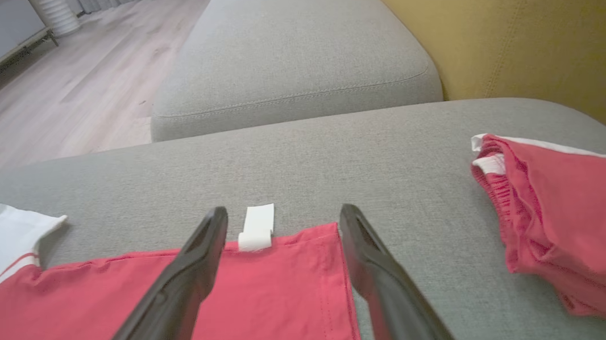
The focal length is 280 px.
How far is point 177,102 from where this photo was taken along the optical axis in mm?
507

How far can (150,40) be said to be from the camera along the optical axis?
196.4 centimetres

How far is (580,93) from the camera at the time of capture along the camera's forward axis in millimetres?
432

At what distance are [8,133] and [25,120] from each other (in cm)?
11.7

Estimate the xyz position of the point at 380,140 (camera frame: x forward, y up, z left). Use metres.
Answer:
(0.314, 0.032, -0.083)

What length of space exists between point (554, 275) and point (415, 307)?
15.4 centimetres

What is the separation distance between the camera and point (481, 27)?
1.430 feet

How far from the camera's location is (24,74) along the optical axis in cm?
189.8

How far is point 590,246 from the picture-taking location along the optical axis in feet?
0.51

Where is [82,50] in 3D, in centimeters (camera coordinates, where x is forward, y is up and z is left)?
(207.7, 94.5, 171.9)

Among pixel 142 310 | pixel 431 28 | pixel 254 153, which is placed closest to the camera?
pixel 142 310

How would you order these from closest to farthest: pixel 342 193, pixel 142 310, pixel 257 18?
1. pixel 142 310
2. pixel 342 193
3. pixel 257 18

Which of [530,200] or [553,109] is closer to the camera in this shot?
[530,200]

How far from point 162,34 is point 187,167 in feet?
7.01

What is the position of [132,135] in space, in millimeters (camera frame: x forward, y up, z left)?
(1091, 141, 694)

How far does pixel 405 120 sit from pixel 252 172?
0.19 meters

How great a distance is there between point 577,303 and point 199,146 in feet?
1.20

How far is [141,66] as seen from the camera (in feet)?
5.30

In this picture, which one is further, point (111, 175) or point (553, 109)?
point (553, 109)

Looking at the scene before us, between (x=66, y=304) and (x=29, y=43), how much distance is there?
2908 millimetres

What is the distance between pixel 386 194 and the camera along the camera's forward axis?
251 mm

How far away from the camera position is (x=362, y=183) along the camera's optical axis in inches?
10.34

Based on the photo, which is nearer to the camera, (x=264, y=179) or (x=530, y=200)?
(x=530, y=200)
